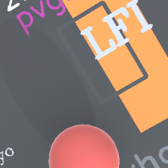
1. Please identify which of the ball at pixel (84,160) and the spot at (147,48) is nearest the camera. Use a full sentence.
Depth-wise, of the ball at pixel (84,160) and the spot at (147,48), the nearer is the ball at pixel (84,160).
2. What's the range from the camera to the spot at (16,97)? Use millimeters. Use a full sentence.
The camera sees the spot at (16,97) at a depth of 213 mm.
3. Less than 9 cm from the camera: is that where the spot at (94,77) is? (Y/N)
N
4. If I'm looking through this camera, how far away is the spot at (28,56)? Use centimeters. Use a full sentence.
The spot at (28,56) is at a depth of 21.0 cm.
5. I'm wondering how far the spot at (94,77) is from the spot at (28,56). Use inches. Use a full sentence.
Going straight from the spot at (28,56) to the spot at (94,77) covers 1.7 in.
